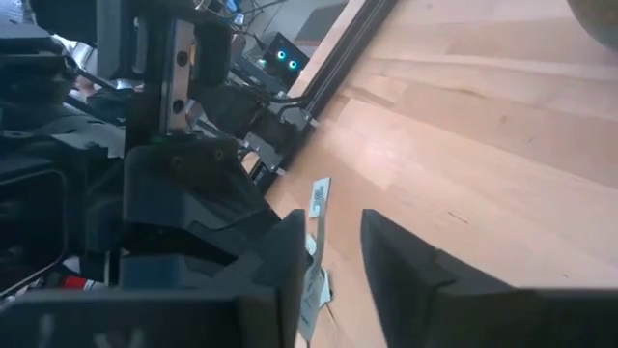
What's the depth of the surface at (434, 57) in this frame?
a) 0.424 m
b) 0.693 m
a)

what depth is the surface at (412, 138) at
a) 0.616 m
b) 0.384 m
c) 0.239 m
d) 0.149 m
b)

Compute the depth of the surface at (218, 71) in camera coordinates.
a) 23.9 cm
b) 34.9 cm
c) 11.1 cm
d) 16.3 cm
d)

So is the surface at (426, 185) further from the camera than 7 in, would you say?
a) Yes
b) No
a)

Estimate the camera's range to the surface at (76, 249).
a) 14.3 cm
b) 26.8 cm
a)

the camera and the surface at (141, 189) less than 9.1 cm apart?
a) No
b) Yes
a)

